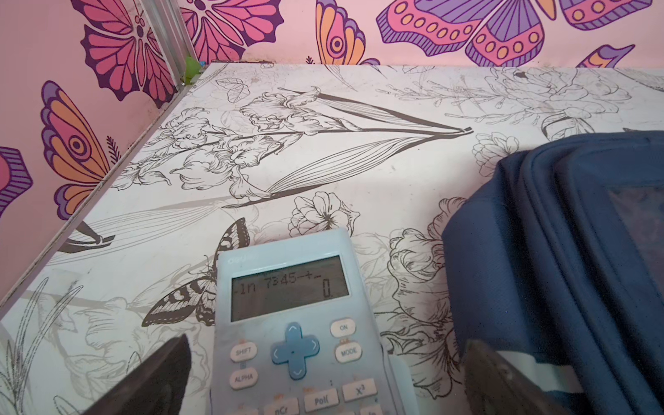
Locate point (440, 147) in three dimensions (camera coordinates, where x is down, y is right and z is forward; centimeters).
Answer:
(-5.5, 10.3, 27.1)

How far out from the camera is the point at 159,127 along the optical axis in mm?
308

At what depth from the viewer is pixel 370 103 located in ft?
1.053

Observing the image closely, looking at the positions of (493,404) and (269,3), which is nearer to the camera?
(493,404)

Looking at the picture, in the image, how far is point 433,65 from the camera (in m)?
0.403

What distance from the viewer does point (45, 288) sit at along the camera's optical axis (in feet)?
0.643

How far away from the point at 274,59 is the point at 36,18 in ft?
0.851

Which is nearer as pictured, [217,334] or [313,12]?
[217,334]

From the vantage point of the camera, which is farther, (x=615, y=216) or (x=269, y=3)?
(x=269, y=3)

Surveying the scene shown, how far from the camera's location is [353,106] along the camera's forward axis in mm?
319

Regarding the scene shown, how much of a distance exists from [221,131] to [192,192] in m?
0.083

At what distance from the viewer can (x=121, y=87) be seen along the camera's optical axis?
335mm

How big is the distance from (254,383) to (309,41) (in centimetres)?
40.4

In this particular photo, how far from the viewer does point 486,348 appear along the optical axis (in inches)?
3.45

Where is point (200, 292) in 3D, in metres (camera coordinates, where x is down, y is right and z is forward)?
(0.053, -0.089, 0.191)

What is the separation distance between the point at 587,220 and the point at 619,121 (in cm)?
21.7

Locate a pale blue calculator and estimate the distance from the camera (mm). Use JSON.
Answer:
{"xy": [300, 341], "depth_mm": 132}

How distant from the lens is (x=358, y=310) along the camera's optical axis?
0.462 feet
